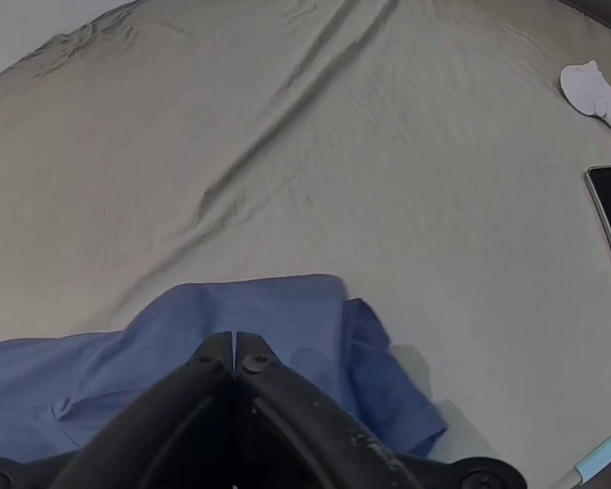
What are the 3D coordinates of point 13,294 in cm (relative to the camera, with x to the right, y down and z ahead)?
(-33.8, 7.6, 32.8)

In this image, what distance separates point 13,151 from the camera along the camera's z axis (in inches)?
21.07

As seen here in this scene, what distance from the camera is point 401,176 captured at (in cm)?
33.4

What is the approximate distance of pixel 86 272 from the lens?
0.330m

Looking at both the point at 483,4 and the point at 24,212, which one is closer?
the point at 24,212

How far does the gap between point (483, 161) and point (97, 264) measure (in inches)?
16.00

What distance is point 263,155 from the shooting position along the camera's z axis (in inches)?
15.04

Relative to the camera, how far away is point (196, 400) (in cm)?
7.5

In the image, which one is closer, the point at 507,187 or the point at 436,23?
the point at 507,187

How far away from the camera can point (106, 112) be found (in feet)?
1.720

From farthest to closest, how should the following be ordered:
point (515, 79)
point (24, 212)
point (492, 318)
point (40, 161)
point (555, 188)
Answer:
1. point (40, 161)
2. point (24, 212)
3. point (515, 79)
4. point (555, 188)
5. point (492, 318)

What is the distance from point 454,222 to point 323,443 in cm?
26.9

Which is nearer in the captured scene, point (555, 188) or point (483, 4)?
point (555, 188)

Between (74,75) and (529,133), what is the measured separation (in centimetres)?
94.0

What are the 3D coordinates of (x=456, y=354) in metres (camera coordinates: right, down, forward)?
(0.109, 0.081, 0.240)

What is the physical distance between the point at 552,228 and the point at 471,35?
347 mm

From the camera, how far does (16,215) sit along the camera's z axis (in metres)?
0.410

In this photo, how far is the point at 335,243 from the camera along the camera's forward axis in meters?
0.308

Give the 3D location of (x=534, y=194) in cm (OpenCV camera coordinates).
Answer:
(21.4, -3.6, 29.2)

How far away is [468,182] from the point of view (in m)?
0.315

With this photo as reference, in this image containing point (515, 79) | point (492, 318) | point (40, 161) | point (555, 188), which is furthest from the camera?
point (40, 161)

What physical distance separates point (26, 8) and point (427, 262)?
60.01 inches

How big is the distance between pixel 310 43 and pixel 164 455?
571mm
